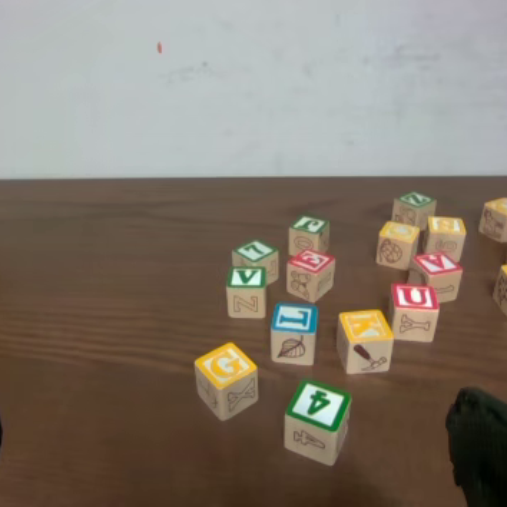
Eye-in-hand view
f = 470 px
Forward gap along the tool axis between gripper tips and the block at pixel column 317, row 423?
around 11.3 cm

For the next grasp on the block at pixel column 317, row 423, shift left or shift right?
right

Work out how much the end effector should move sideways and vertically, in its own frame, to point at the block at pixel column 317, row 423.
5.3 cm right, then 12.2 cm down

